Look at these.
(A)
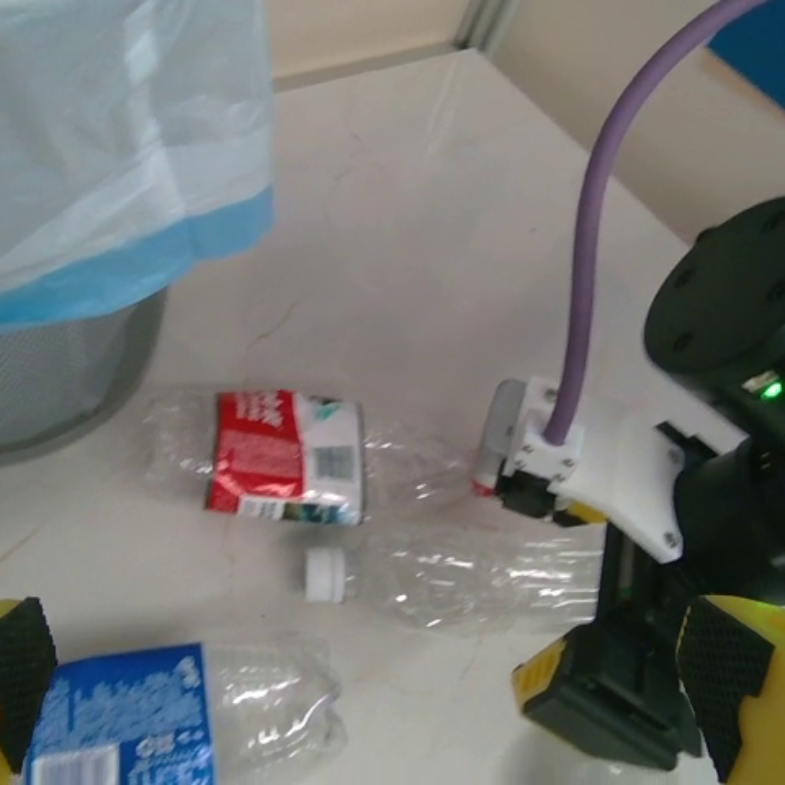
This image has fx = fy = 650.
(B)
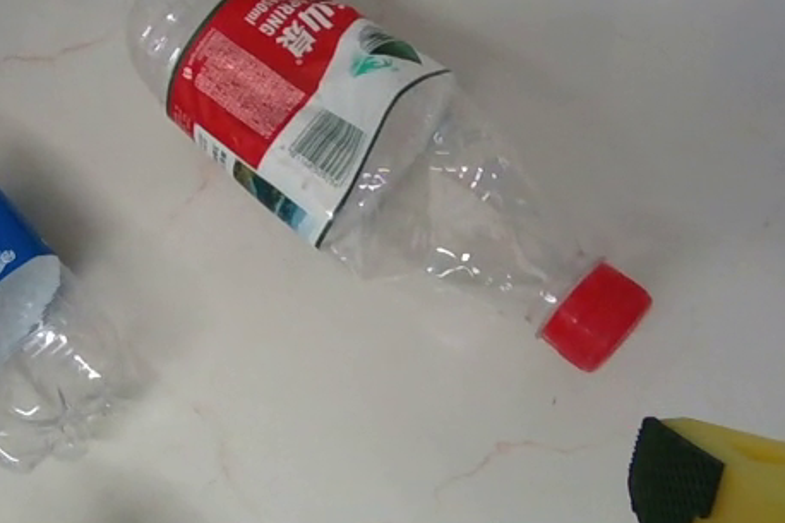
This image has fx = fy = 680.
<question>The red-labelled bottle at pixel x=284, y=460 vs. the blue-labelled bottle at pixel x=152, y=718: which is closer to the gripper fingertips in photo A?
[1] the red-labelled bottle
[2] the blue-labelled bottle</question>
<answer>2</answer>
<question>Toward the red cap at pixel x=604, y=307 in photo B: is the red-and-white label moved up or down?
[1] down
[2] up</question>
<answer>1</answer>
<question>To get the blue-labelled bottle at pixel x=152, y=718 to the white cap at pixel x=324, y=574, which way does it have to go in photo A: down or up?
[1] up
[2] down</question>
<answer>1</answer>
